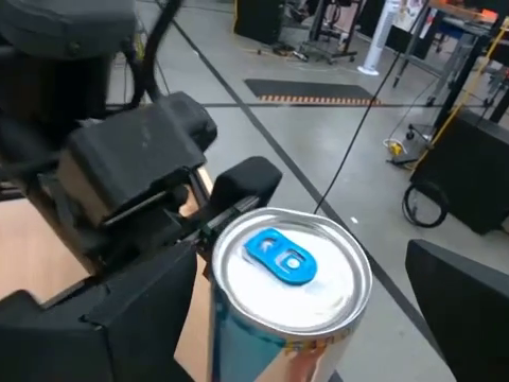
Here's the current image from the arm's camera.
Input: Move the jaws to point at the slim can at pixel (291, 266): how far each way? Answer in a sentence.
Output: Aligning the claw with the slim can in the tool frame takes 0.005 m to the left and 0.004 m down.
